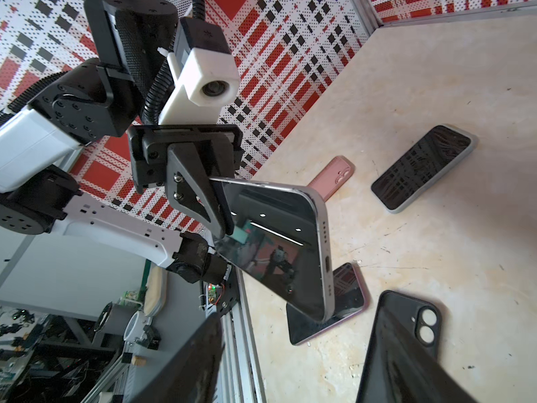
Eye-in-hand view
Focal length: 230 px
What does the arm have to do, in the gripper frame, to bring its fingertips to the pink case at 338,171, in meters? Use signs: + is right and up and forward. 0.094, -0.086, 0.396
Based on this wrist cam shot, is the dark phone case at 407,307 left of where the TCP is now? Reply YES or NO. NO.
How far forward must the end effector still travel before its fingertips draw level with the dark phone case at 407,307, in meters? 0.131
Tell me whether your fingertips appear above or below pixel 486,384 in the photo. Above.
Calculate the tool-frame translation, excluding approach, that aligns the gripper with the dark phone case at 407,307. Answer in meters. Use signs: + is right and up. 0.140, -0.154
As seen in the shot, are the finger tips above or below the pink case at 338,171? Below.
